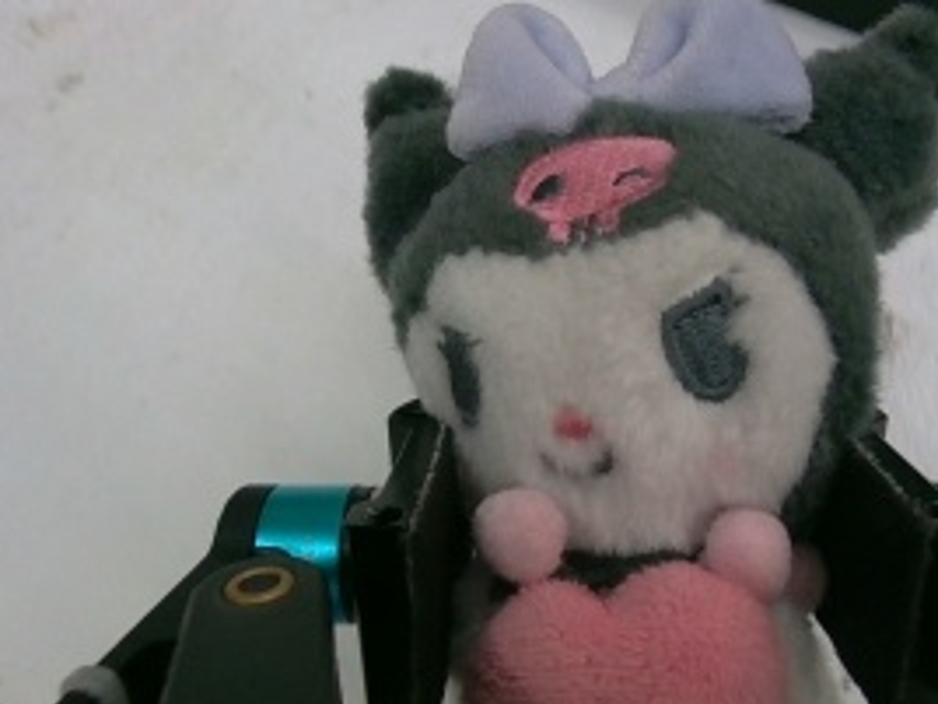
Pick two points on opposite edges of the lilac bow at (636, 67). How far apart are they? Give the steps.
Actual size ≈ 3.5 cm
Endpoints: (461, 84), (795, 52)
Apparent size = √((795 − 461)² + (84 − 52)²) = 336 px
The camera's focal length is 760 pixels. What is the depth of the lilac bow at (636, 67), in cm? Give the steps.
Depth = focal length × actual size / apparent size = 760 × 3.5 / 336 = 7.9 cm
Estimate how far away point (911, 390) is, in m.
0.177
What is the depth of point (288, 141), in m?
0.226
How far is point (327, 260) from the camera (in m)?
0.209
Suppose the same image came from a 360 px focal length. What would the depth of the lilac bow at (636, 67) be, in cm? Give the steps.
Depth = focal length × actual size / apparent size = 360 × 3.5 / 336 = 3.8 cm
